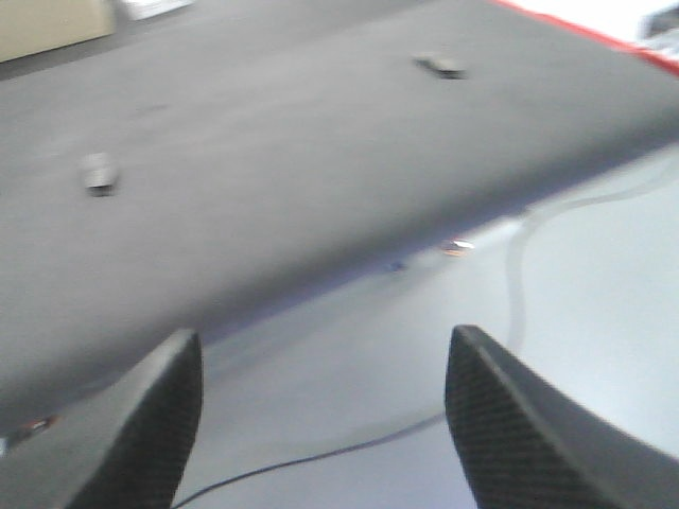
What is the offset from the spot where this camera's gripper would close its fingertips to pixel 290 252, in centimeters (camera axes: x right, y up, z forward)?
(-4.2, 0.5, 47.5)

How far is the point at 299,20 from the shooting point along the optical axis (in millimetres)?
1159

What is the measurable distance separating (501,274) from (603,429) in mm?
1562

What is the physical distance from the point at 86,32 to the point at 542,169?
1.096 m

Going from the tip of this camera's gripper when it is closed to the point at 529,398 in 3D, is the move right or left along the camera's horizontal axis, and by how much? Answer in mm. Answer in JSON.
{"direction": "right", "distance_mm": 33}

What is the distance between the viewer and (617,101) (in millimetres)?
739

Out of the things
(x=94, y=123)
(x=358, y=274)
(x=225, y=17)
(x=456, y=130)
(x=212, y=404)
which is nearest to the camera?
(x=358, y=274)

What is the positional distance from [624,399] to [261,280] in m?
1.060

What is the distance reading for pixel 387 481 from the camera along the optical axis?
1.162m

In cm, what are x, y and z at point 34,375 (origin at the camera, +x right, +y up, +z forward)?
(-28.7, -14.3, 51.8)

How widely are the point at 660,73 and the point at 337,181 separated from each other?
1.722 ft

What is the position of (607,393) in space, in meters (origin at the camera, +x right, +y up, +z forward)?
(0.659, -0.385, 1.243)

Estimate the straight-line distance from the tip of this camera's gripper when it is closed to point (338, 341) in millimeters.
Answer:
1363

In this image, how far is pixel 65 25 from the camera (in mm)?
1225

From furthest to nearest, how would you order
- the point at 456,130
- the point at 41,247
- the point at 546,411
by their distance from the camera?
the point at 456,130, the point at 41,247, the point at 546,411

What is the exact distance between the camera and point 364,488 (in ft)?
3.806

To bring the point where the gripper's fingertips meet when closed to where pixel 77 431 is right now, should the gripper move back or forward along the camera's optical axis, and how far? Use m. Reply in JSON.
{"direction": "back", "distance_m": 0.043}

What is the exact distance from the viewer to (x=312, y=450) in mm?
1241

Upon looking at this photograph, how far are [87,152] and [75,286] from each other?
0.319 metres

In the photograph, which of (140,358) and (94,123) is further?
(94,123)

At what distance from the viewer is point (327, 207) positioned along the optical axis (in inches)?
25.33

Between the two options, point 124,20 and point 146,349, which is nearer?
point 146,349

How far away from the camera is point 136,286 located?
587mm

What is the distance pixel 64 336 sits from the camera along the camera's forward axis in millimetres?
546

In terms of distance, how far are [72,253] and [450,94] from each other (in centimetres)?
57.7

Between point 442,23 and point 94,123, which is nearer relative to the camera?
point 94,123

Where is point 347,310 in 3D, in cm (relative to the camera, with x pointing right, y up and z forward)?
(5.9, -23.3, 153.4)
